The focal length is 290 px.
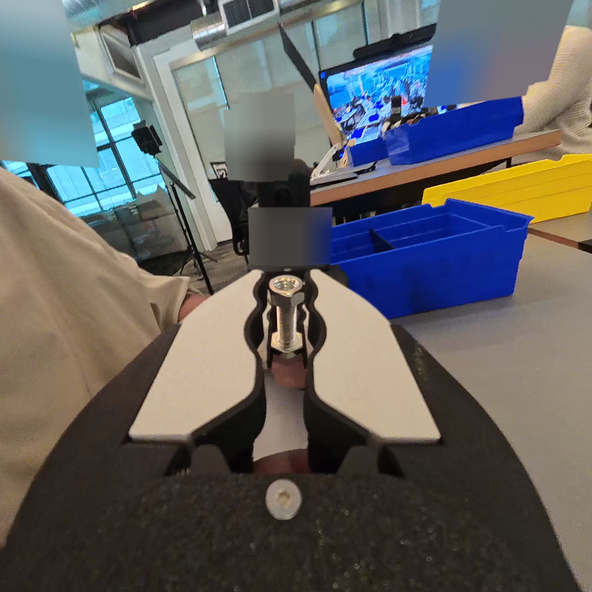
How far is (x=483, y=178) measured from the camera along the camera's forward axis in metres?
0.652

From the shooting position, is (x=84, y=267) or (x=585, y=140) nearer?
(x=84, y=267)

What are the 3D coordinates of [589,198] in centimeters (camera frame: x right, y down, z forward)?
(55.9, -18.4, 57.6)

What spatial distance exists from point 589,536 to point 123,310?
42.9 centimetres

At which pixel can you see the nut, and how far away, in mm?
(284,342), 154 mm

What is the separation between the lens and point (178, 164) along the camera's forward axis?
4428 millimetres

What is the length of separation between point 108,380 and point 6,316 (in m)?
0.110

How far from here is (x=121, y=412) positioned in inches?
2.59

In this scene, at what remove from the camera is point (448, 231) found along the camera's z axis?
0.544 meters

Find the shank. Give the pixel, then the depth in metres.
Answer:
(284, 319), 0.144 metres

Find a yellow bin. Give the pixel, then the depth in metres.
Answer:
[524,185], 0.565 metres

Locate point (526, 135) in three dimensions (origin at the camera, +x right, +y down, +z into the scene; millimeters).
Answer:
(565, -393, 739)

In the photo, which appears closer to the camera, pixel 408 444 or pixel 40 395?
pixel 408 444

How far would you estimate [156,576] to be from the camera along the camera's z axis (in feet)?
0.132

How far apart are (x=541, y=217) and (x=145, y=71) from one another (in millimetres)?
5033

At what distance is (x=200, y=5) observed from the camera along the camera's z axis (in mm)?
3488

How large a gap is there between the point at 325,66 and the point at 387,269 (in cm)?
495.0

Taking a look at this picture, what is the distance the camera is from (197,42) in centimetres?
367.0

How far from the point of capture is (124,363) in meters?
0.329
